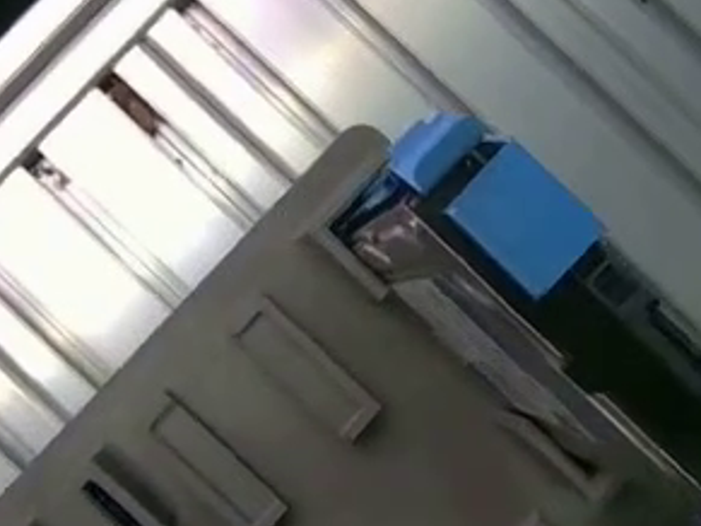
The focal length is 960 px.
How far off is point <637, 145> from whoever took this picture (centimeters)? Depth: 36.3 cm.
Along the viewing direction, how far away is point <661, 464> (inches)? The depth is 8.1 in.
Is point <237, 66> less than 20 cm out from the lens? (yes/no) no
